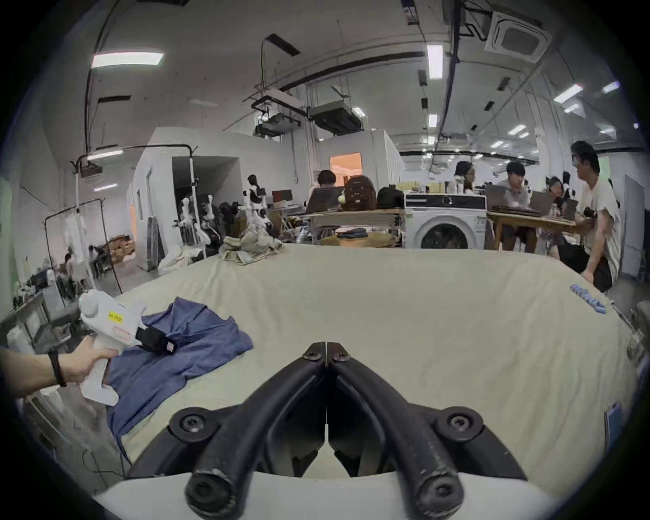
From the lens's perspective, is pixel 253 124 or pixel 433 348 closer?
pixel 433 348

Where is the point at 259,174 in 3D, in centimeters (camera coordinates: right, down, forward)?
(-190.8, -247.5, 503.1)

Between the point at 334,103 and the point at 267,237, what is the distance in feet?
17.016

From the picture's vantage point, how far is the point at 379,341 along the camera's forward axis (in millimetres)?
327

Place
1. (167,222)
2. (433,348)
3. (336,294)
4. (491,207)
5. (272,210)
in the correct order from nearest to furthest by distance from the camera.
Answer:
(433,348)
(336,294)
(491,207)
(167,222)
(272,210)

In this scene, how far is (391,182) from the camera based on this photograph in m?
6.009

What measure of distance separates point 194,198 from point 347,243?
1.374 metres

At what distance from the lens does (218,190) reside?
4.981 m

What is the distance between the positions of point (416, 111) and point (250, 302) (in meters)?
8.833

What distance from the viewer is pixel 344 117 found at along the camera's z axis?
14.613ft

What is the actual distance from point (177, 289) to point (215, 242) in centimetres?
247.8

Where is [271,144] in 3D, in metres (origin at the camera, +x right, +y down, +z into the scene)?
(-1.719, -3.678, 5.277)

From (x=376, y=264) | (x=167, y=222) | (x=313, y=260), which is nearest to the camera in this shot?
(x=376, y=264)

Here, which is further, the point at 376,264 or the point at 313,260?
the point at 313,260

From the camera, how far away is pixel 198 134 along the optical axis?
3.275 m

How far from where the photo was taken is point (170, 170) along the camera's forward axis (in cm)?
294.3

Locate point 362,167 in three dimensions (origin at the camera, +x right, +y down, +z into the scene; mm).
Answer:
(1214, -3041, 5773)

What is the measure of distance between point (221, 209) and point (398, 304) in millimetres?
5073

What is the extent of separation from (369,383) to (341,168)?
6.846 meters

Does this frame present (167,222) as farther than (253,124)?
No

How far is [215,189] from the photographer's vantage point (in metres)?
5.009

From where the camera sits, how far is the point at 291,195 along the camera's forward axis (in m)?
5.719

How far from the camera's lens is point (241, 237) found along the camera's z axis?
0.977m
